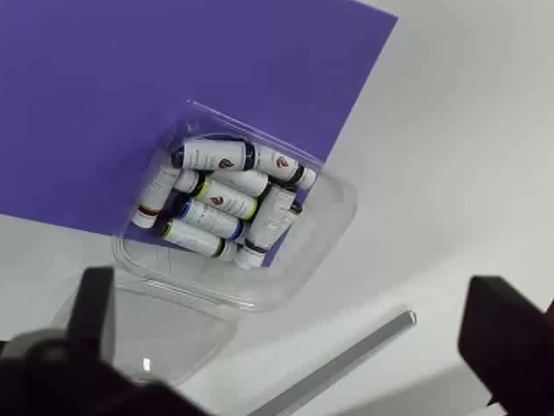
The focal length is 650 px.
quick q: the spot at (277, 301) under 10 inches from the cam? No
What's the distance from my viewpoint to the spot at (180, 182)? 20.5 inches
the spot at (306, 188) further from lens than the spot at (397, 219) No
